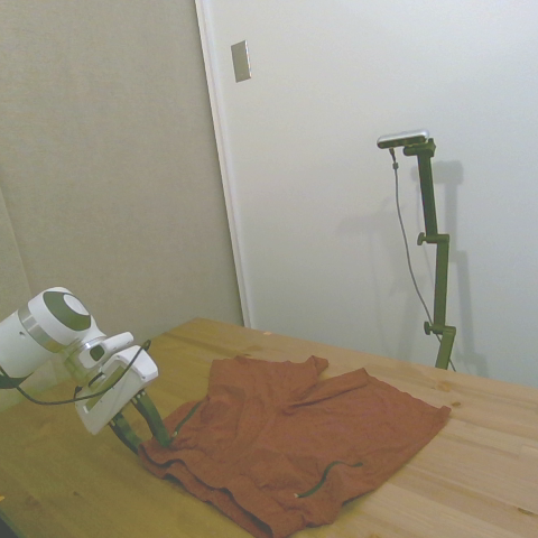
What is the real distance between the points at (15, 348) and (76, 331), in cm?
9.0
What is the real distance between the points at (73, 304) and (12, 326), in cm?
9.4
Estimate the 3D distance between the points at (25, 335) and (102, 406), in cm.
19.2
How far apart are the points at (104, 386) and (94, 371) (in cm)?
3.2
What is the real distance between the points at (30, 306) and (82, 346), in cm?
11.6
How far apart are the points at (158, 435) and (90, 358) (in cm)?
17.6
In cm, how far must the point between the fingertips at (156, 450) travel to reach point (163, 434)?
4.1
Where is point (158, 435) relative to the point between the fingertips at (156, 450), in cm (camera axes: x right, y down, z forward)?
0.9, -3.4, -2.3
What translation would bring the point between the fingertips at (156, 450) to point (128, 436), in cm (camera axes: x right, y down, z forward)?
-5.4, -1.7, 1.6
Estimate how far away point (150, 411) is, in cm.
75.0
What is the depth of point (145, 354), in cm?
75.7
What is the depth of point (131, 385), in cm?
74.0
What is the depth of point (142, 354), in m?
0.754
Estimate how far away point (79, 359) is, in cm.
75.7
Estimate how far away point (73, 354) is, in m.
0.761
